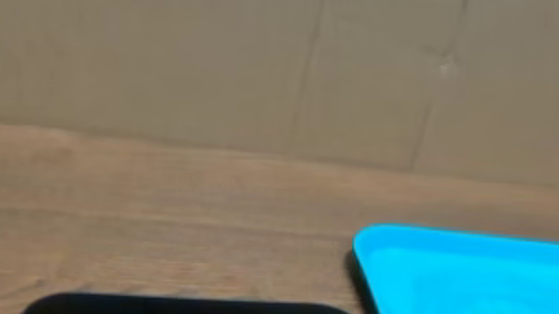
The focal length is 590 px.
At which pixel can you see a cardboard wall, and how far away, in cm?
(200, 2), 57.1 cm

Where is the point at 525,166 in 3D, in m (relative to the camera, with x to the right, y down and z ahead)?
(0.283, 0.012, 0.705)

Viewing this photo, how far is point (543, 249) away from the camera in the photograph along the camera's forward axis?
1.732 ft

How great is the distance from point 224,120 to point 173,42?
3.72 inches

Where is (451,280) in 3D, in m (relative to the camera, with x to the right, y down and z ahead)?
(0.135, 0.098, 0.467)

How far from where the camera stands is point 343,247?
489 mm

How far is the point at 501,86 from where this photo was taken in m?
0.66

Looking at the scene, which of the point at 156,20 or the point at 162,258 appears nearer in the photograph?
the point at 162,258

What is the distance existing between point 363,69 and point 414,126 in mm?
89

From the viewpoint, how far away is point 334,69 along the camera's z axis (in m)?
0.62

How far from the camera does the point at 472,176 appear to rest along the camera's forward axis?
0.70 metres

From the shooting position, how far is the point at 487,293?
0.46 meters

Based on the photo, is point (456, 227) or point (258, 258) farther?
point (456, 227)

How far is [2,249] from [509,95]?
0.53 meters

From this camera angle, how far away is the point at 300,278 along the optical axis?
17.06 inches

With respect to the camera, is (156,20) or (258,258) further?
(156,20)

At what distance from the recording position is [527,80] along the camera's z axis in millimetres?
662

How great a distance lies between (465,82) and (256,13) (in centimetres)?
23.6
